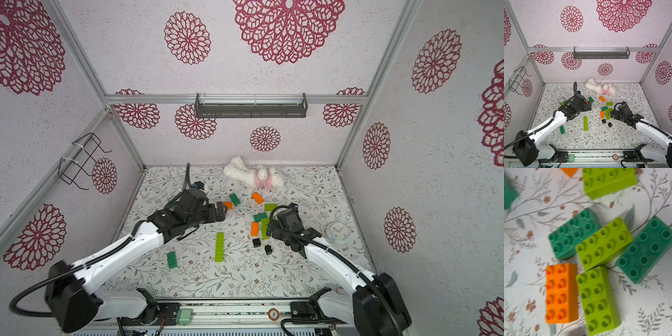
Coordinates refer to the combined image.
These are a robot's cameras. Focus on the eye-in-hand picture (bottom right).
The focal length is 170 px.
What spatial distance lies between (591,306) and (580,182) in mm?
158

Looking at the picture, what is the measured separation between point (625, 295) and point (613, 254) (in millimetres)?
46

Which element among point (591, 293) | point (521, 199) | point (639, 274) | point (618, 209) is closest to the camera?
point (639, 274)

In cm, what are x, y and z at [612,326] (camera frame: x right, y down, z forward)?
(2.6, 7.2, 17.2)

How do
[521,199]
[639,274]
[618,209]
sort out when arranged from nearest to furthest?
[639,274] < [618,209] < [521,199]

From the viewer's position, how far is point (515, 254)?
0.945 feet

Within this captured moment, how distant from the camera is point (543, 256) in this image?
26.0cm

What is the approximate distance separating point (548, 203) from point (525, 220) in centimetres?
4.4

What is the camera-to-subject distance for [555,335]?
0.230 metres

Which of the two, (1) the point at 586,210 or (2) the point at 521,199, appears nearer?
(1) the point at 586,210

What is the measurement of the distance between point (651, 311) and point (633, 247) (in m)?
0.068

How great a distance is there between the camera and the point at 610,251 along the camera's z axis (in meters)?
0.187

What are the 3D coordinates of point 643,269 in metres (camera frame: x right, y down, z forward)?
(0.057, 0.016, 0.163)

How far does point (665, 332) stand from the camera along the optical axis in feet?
0.529

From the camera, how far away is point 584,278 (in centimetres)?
19.4

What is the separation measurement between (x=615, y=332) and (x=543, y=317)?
0.103m

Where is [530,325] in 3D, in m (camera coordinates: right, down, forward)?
(-0.073, 0.093, 0.252)

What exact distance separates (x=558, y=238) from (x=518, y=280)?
0.096m

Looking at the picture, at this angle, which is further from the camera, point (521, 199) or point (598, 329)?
point (521, 199)

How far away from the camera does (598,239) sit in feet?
0.643

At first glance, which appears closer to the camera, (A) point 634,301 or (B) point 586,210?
(A) point 634,301

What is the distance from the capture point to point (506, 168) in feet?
1.085

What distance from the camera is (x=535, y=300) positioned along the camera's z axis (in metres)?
0.254
